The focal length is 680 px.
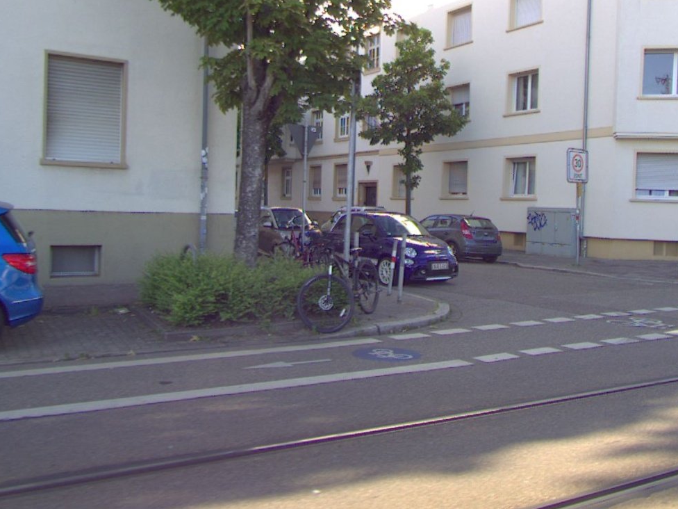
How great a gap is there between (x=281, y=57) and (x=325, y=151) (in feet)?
98.8

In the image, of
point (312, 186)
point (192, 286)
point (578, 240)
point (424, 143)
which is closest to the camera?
point (192, 286)

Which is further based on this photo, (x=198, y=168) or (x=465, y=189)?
(x=465, y=189)

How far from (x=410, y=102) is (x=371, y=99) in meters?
2.13

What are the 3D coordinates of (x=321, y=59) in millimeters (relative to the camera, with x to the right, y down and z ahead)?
(-227, -2485, 8962)

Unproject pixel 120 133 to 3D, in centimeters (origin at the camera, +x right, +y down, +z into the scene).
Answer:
(-352, -187, 1087)

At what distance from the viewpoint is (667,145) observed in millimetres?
22276

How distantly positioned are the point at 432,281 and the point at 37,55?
8139mm

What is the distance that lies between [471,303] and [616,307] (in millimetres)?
2235

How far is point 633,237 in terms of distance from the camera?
2276 centimetres

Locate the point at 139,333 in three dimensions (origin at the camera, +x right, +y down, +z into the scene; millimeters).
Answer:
(-2274, 859, 7775)

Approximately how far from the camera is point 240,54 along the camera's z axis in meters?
10.6

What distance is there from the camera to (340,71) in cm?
926

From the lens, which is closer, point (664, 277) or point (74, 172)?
point (74, 172)

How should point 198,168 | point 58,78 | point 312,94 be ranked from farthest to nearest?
1. point 198,168
2. point 58,78
3. point 312,94

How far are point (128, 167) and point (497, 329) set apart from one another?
630 centimetres

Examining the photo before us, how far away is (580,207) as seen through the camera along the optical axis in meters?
23.6

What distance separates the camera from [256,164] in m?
9.15

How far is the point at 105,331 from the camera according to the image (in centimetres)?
775

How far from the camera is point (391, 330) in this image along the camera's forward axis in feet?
27.6

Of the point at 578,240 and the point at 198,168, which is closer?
the point at 198,168

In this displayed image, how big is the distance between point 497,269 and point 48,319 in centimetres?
1115

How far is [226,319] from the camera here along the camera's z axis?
827cm
